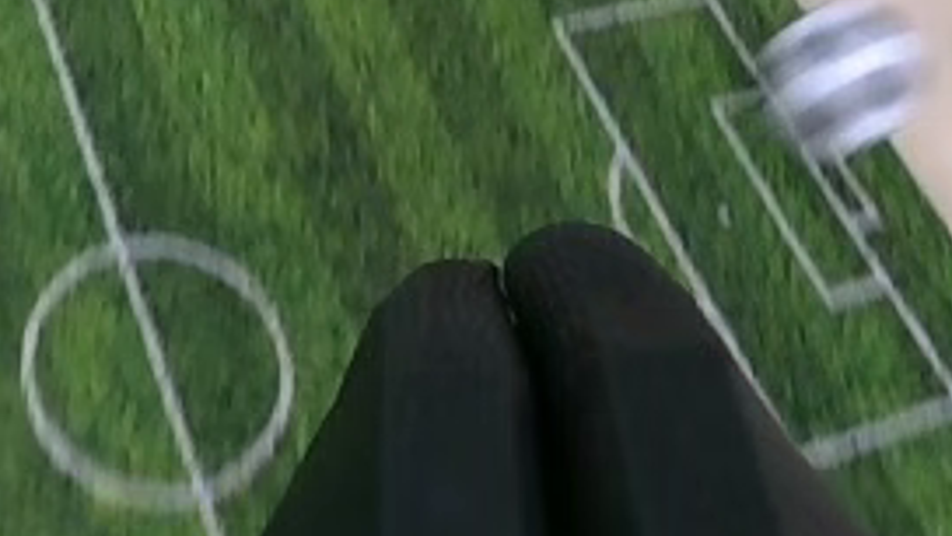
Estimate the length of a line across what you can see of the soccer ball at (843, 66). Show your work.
Actual size ~ 2.3 cm
Edge pixels: (823, 5), (870, 145)
Apparent size = sqrt((870 - 823)**2 + (145 - 5)**2) = 148 px
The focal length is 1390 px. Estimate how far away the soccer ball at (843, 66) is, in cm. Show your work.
Distance = focal length * actual size / apparent size = 1390 * 2.3 / 148 = 21.6 cm
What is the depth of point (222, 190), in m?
0.175
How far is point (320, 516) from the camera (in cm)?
6.7
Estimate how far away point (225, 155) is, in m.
0.178
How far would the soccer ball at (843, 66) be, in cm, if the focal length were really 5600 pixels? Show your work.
Distance = focal length * actual size / apparent size = 5600 * 2.3 / 148 = 87.0 cm
